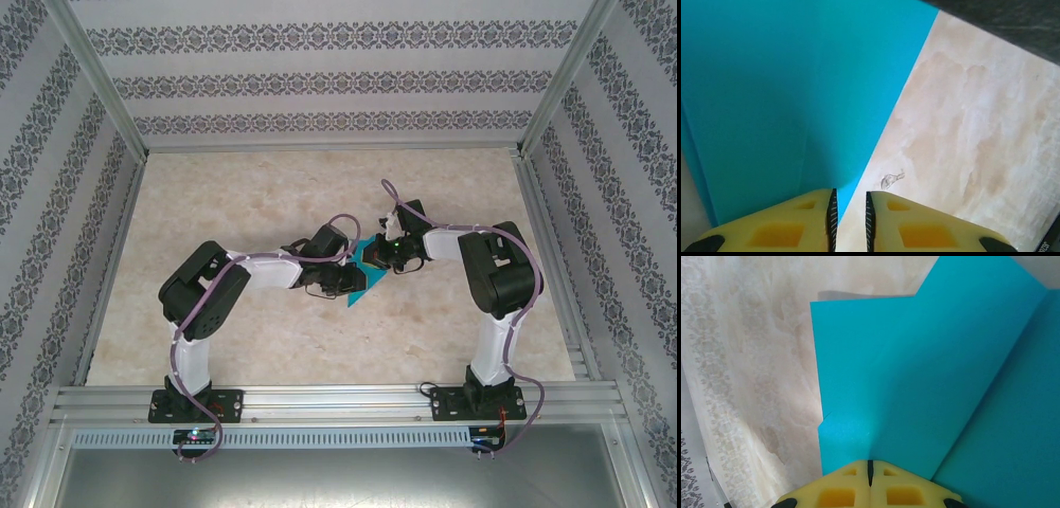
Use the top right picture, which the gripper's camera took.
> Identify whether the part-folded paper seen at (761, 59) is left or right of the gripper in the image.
Left.
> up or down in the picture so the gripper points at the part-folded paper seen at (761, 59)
Up.
